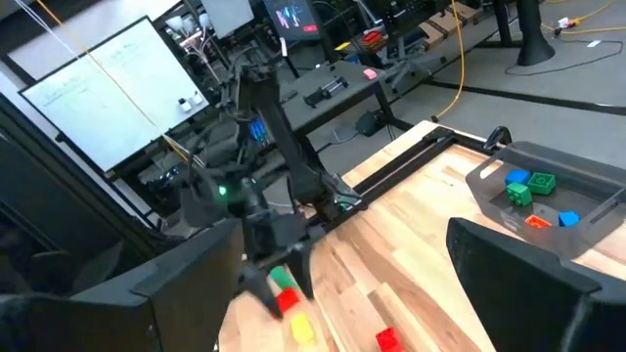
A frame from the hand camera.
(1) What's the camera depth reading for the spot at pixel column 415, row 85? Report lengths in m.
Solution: Approximately 3.58 meters
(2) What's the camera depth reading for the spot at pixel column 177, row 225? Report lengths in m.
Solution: Approximately 3.63 meters
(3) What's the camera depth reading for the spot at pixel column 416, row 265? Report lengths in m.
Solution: Approximately 0.59 meters
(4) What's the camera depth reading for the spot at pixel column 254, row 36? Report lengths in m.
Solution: Approximately 3.57 meters
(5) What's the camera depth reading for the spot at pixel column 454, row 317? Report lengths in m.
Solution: Approximately 0.49 meters
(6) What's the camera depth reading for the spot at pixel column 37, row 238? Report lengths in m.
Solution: Approximately 1.84 meters
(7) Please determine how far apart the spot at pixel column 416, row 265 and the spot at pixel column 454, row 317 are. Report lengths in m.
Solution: Approximately 0.12 meters
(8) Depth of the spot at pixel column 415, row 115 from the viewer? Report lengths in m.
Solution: Approximately 3.06 meters
